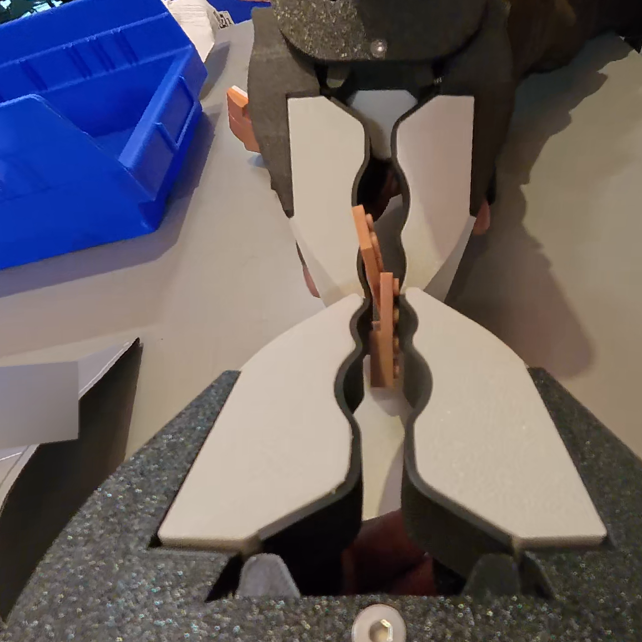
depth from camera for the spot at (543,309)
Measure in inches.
7.4 in.
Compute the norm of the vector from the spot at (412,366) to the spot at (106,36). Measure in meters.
0.455 m.
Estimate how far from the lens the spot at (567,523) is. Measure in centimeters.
6.0 cm.
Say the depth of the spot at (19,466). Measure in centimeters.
17.2 cm.
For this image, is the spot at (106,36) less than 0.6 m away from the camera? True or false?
True.
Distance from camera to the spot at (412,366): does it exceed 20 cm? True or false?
False.
